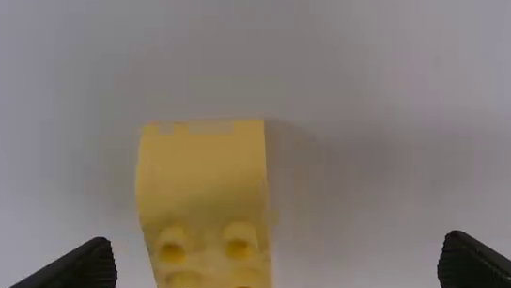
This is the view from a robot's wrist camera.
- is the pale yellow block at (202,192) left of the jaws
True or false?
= true
